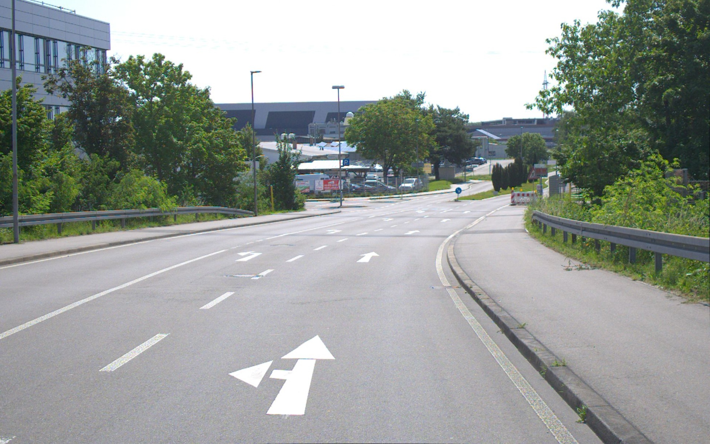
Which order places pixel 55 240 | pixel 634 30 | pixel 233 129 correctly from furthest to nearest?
pixel 233 129 → pixel 634 30 → pixel 55 240

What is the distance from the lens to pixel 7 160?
4098 cm

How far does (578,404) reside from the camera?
9.14m

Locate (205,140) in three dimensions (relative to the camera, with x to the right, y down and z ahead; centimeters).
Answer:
(-759, -396, 6548)

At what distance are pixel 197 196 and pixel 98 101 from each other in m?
9.02

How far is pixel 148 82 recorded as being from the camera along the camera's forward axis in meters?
61.4

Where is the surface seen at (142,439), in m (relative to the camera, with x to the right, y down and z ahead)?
(-1.30, 1.37, 7.86)

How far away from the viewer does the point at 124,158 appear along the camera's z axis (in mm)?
51948

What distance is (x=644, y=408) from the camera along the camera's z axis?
8372 mm

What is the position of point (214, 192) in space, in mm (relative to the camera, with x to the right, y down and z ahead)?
(-7925, -1404, 72604)

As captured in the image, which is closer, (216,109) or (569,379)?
(569,379)

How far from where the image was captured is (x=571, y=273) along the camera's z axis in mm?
20931

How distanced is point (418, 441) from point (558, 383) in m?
2.67

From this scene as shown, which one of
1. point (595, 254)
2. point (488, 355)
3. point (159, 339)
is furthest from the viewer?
point (595, 254)

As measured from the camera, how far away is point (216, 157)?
67287 mm

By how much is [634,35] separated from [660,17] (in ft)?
3.03

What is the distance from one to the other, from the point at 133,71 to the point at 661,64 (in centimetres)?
3202

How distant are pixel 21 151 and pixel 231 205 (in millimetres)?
26943

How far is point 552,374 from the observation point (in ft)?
34.3

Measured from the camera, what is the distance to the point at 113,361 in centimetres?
1140

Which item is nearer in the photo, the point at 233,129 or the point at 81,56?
the point at 81,56

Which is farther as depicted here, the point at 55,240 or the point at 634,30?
the point at 634,30

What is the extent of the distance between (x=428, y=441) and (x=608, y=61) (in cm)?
3247
